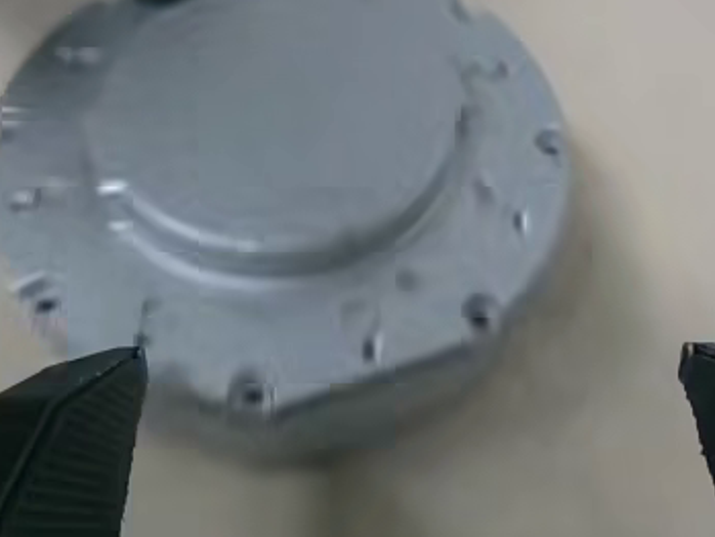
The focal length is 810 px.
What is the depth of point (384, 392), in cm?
12.1
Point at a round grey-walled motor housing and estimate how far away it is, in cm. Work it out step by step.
Position in the image: (291, 181)
Opposite edges: (9, 274), (566, 147)
Span in pixels = √((566 - 9)² + (274 - 147)²) = 571 px
True span ≈ 9.1 cm
Distance = focal length · true span / span in pixels = 810 · 9.1 / 571 = 12.9 cm
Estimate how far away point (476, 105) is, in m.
0.135
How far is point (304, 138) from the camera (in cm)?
12.6
